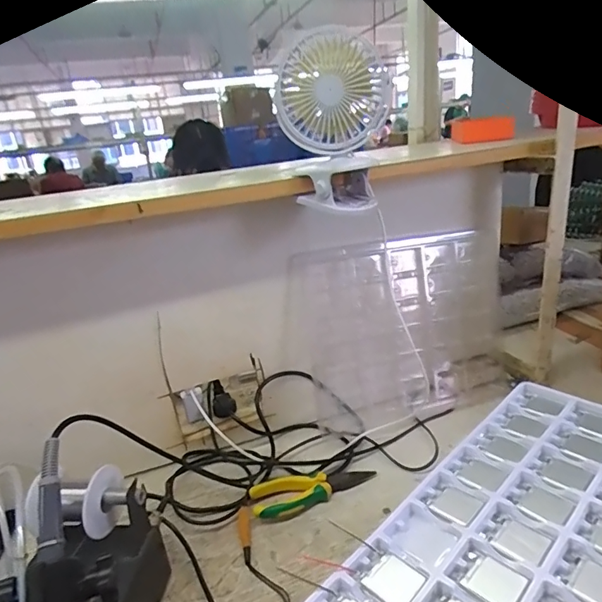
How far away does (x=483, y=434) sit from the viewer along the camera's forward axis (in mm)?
395

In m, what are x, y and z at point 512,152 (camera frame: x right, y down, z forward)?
(0.265, -0.186, 0.574)

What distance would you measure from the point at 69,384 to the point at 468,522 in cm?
47.7

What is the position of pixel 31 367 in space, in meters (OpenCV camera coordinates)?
(-0.321, 0.080, 0.546)

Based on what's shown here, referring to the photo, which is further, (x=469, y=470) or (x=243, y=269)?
(x=243, y=269)

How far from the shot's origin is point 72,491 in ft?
1.426

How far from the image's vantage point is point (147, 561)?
43.4cm

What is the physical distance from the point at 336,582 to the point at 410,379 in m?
0.413

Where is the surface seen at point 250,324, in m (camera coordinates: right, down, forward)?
(-0.068, 0.031, 0.615)

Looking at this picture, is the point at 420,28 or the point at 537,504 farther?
the point at 420,28

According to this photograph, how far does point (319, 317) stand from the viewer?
0.618 m

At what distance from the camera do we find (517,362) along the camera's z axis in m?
0.728

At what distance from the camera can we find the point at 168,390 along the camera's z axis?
0.606m

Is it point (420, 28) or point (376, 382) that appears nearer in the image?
point (376, 382)

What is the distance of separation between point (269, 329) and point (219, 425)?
0.548ft

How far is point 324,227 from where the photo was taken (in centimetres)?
60.5

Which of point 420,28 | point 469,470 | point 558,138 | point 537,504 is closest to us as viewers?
point 537,504

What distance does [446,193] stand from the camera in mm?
752

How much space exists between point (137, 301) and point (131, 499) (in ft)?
0.757

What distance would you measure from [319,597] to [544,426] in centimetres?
23.8

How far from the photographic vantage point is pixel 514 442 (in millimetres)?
388

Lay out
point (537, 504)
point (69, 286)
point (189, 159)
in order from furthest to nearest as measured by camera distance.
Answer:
1. point (189, 159)
2. point (69, 286)
3. point (537, 504)

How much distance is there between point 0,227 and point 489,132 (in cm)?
62.2
